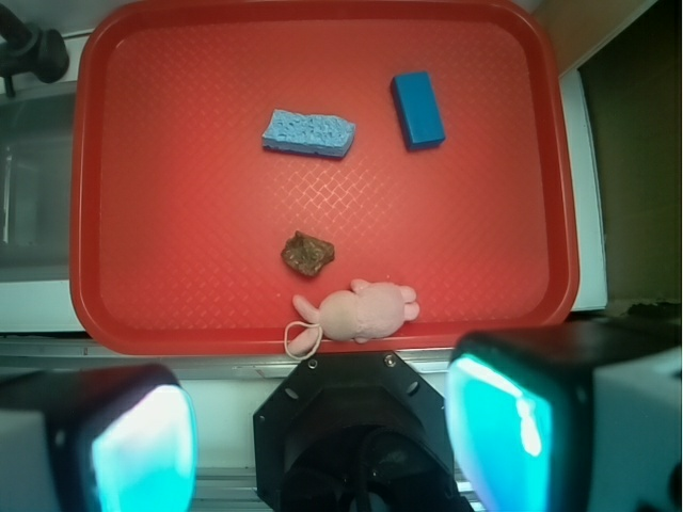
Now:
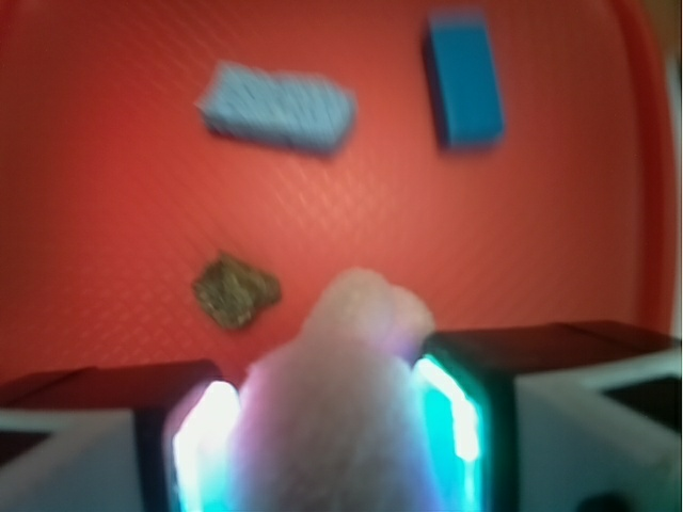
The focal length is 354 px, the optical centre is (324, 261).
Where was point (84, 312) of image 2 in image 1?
[193, 268]
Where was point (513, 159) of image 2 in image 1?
[453, 153]
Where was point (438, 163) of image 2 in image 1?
[406, 159]
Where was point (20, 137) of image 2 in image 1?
[135, 159]
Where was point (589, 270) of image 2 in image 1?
[507, 217]
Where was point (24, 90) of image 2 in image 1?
[132, 127]
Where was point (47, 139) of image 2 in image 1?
[156, 160]
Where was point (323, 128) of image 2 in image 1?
[338, 144]
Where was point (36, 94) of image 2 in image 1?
[143, 130]
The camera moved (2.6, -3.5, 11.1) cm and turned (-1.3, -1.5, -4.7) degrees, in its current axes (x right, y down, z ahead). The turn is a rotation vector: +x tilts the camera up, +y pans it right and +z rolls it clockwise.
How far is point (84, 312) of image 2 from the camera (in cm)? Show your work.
In image 1: (193, 268)
Lens distortion: too large to triangulate
Estimated depth ≈ 17.8 cm
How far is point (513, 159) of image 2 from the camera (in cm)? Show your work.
In image 1: (453, 153)
Lens distortion: small
Without the rotation = (453, 153) rotated by (1.3, 1.5, 4.7) degrees = (473, 155)
Shift in x = 473 − 513 = -40 px
Pixels from centre = 473 − 324 = 149 px
Depth = (focal length × move right − pixels from centre × move ahead) ÷ shift = (354 × 2.6 − 149 × 11.1) ÷ (-40) = (920.4 − 1653.9) ÷ (-40) = -733.5 ÷ (-40) = 18.3 cm
